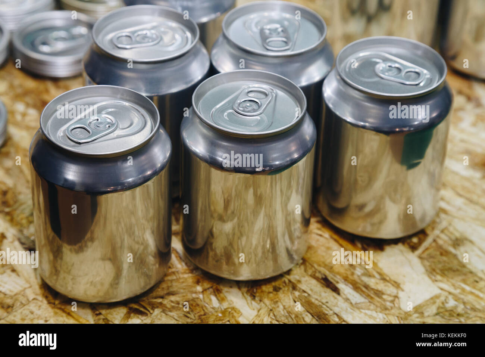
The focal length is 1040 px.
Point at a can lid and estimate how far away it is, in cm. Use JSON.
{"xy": [99, 120], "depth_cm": 49.1}
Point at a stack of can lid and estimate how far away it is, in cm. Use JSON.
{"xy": [53, 43], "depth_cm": 69.4}
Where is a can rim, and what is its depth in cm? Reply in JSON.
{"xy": [106, 153], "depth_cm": 46.2}
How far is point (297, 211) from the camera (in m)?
0.513
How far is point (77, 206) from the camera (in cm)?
47.2
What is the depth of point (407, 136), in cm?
51.4
